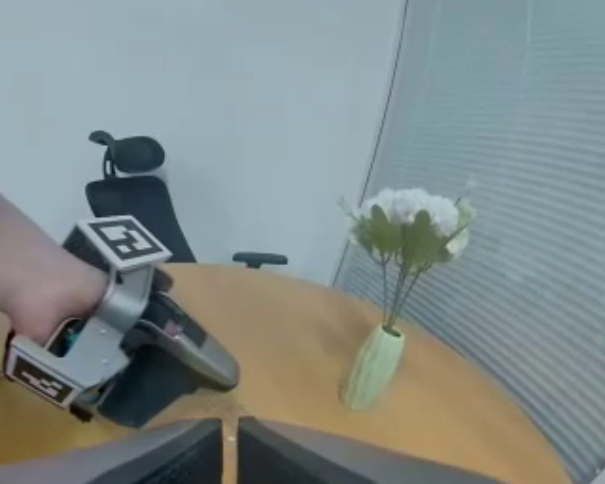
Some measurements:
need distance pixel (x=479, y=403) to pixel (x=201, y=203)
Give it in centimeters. 116.5 centimeters.
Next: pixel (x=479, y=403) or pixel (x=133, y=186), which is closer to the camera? Pixel (x=479, y=403).
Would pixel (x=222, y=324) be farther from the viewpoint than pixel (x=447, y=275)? No.
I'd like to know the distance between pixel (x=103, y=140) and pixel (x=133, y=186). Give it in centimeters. 22.4 centimeters.
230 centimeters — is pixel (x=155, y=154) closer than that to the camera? Yes.
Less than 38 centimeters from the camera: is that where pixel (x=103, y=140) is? No.
